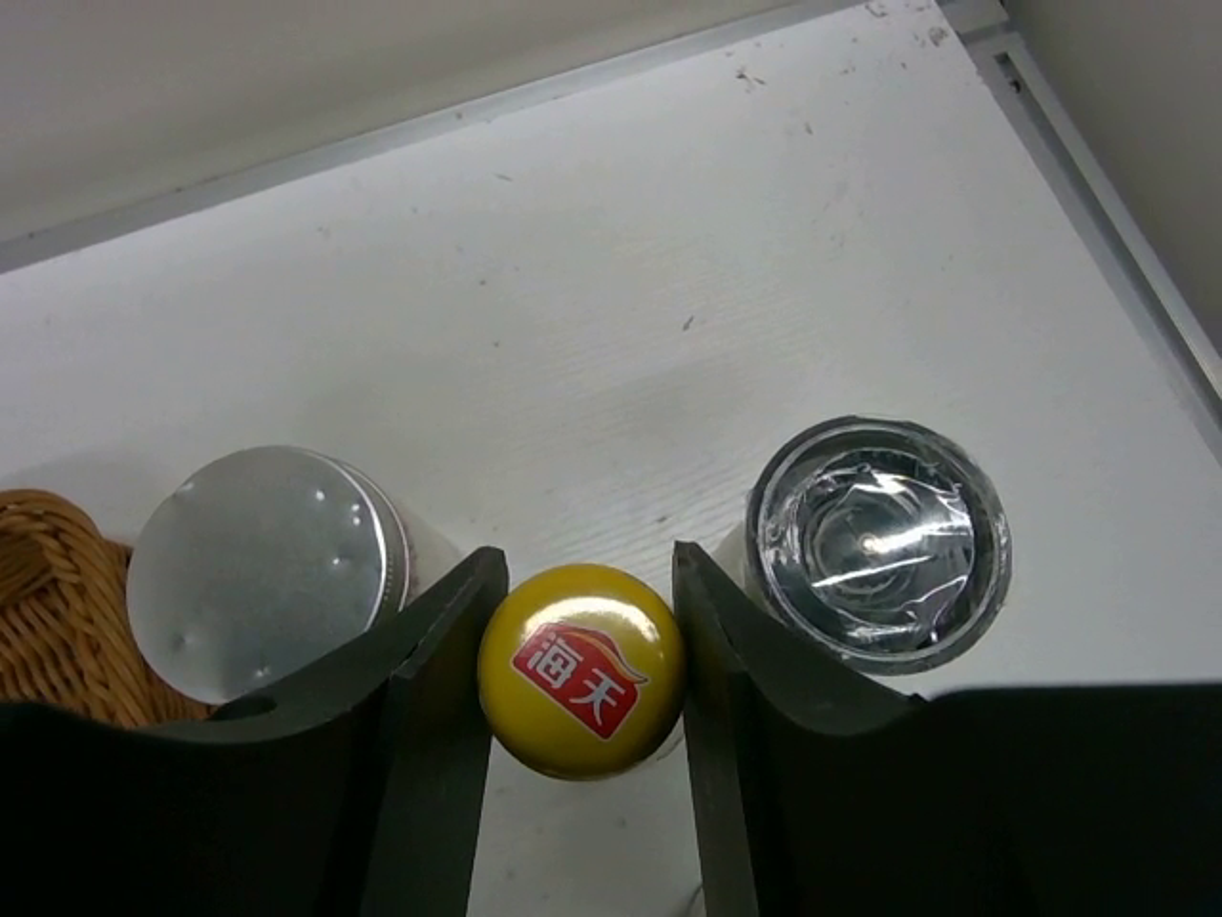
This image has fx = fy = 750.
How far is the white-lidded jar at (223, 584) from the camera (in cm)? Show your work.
Real span ≈ 5.8 cm
Edge pixels: (136, 635), (382, 492)
Span in the image = √((382 − 136)² + (635 − 492)²) = 285 px
Distance from the camera = focal length × real span ÷ span in the image = 750 × 5.8 ÷ 285 = 15.3 cm
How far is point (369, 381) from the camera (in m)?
0.334
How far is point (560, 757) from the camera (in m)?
0.107
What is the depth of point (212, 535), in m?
0.164
